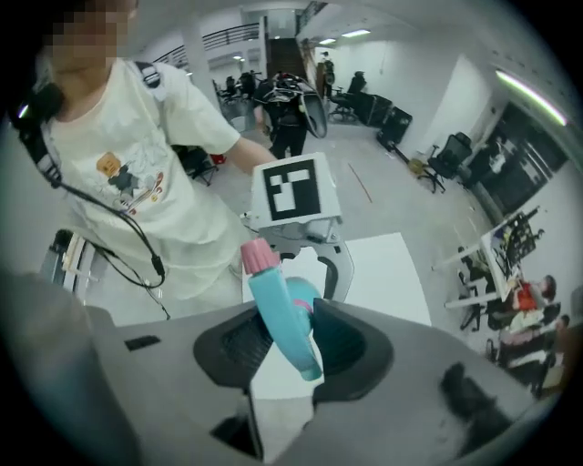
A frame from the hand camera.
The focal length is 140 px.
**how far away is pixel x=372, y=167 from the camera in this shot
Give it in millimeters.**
2089 mm

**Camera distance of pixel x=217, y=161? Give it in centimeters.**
202.2 cm

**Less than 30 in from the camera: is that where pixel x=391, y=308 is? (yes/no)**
yes

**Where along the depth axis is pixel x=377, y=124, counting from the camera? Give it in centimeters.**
240.0 cm

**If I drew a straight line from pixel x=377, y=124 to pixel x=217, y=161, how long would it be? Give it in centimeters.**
352.8 cm

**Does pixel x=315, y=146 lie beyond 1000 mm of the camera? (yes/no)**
yes

